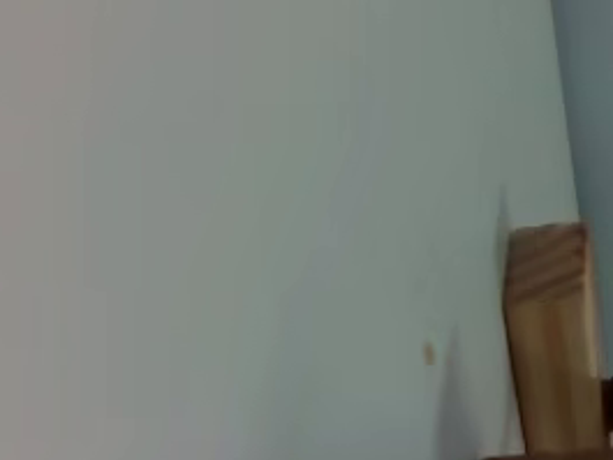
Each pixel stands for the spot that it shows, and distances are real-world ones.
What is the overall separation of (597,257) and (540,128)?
0.451ft

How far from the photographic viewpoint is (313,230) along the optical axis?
132 mm

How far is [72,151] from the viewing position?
8.3 centimetres

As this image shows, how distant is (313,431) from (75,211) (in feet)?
0.159

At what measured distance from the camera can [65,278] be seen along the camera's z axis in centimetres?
8.0

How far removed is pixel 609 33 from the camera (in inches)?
18.42

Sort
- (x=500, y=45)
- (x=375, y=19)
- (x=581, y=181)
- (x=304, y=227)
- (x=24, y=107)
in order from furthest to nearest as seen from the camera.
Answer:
(x=581, y=181) > (x=500, y=45) > (x=375, y=19) > (x=304, y=227) > (x=24, y=107)

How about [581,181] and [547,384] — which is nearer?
[547,384]

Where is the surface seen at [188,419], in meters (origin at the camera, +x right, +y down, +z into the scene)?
(-0.008, 0.013, 0.096)

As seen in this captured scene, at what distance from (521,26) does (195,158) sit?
0.885ft

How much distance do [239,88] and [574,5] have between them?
36.9cm

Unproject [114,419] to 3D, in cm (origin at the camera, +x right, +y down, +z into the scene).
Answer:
(-1.1, 1.1, 8.4)

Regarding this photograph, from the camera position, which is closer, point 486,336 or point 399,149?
point 399,149

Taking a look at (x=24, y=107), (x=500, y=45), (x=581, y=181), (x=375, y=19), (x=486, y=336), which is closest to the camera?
(x=24, y=107)

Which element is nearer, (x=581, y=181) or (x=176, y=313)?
(x=176, y=313)

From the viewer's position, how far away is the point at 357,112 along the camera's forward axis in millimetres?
157

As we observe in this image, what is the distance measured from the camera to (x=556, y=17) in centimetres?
46.9

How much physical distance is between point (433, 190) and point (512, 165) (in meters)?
0.104

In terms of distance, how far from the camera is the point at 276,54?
12.8 centimetres

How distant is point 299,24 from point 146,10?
0.041 meters

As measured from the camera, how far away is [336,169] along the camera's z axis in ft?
0.474

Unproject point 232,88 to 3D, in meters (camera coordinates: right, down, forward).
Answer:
(-0.006, -0.011, 0.113)

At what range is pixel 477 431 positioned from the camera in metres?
0.215
